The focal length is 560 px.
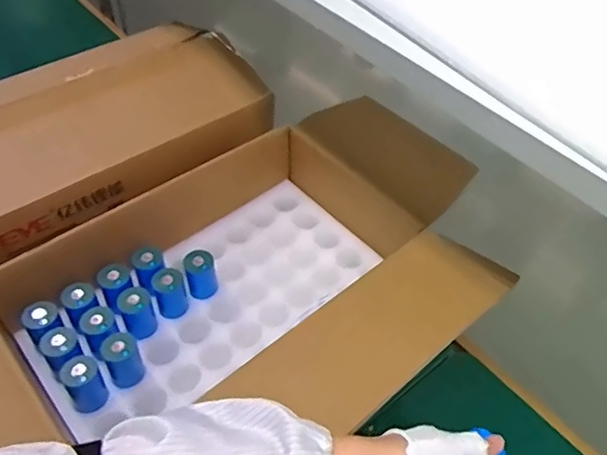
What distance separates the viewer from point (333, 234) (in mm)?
881

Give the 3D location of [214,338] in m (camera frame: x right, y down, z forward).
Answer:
(-0.118, 0.149, 0.762)

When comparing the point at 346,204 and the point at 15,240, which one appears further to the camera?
the point at 346,204

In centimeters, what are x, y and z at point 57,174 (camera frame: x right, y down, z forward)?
(-40.1, -8.7, 95.3)

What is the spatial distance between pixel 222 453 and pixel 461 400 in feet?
1.601

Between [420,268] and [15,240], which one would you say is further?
[15,240]

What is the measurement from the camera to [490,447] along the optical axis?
484mm

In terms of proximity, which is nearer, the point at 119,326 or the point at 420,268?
the point at 420,268

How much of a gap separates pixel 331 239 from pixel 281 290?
4.79 inches

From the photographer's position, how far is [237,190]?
88.6 cm

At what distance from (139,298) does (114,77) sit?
365 millimetres

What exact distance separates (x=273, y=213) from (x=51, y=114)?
359 millimetres

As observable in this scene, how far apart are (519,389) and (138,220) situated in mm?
585

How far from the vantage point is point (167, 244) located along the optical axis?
84.8 centimetres

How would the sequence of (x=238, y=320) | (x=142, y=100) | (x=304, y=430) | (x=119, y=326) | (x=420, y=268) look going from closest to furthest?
(x=304, y=430), (x=420, y=268), (x=119, y=326), (x=238, y=320), (x=142, y=100)

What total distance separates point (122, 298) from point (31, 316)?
0.103m

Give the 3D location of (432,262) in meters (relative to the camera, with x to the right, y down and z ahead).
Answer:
(0.150, 0.041, 0.647)

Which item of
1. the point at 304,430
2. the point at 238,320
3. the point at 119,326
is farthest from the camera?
the point at 238,320

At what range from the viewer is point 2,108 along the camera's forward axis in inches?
33.44

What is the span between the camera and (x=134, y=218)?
78.7cm

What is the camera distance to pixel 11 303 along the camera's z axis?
729 mm

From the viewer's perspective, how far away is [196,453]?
0.414 meters

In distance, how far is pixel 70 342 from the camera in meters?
0.688
